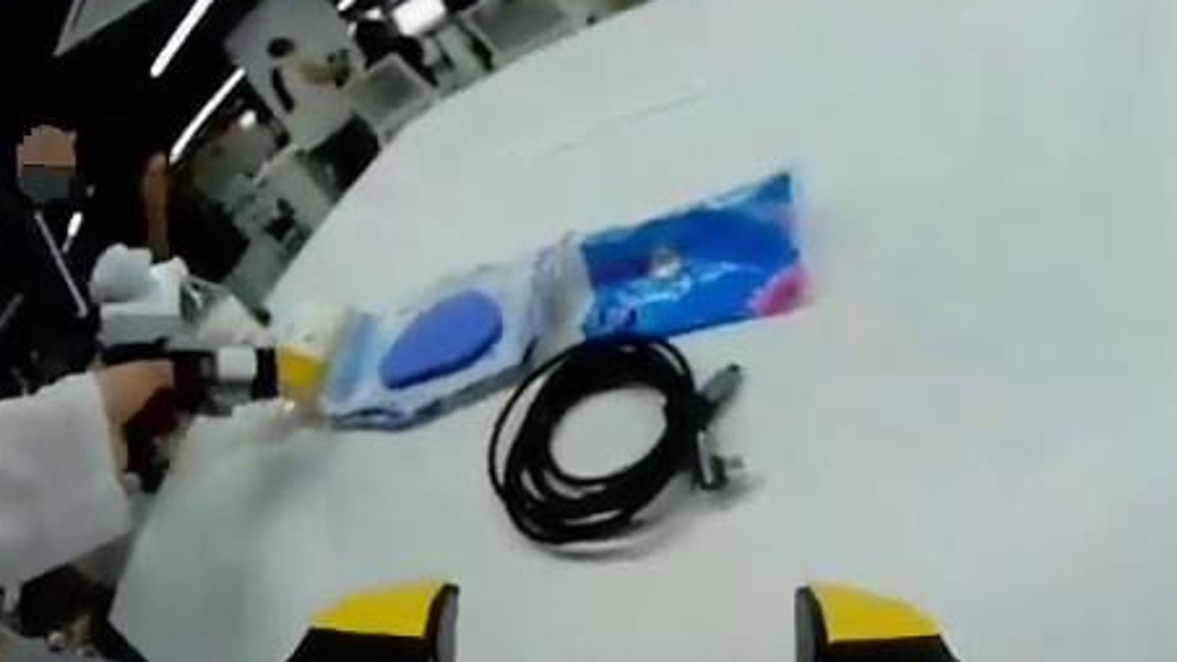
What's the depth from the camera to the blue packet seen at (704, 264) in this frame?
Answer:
0.297 meters
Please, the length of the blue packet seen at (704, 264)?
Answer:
0.117 meters
